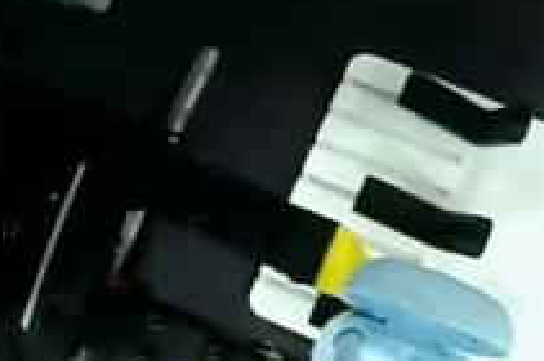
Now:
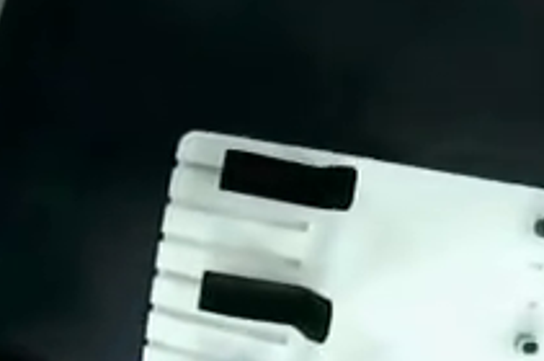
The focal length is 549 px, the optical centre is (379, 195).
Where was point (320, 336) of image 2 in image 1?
[475, 251]
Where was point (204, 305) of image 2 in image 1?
[359, 209]
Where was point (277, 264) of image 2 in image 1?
[428, 188]
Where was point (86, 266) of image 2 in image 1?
[219, 158]
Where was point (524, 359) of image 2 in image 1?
out of view
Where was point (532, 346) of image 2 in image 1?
out of view
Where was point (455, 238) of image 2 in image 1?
out of view
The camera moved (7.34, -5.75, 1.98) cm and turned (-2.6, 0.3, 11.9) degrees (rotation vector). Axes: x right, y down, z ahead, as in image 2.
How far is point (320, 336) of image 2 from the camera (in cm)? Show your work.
In image 1: (475, 251)
Lens distortion: small
With the camera's turn undone = (475, 251) rotated by (2.6, -0.3, -11.9) degrees = (479, 205)
Parallax in x = 479 − 320 = 159 px
Pixels from centre = 479 − 379 = 100 px
Depth = (focal length × move right − pixels from centre × move ahead) ÷ parallax = (549 × 7.34 − 100 × 1.98) ÷ 159 = (4029.66 − 198) ÷ 159 = 3831.66 ÷ 159 = 24.1 cm
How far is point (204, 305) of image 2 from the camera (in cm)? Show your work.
In image 1: (359, 209)
Lens distortion: too large to triangulate
Depth by eye ≈ 25.1 cm
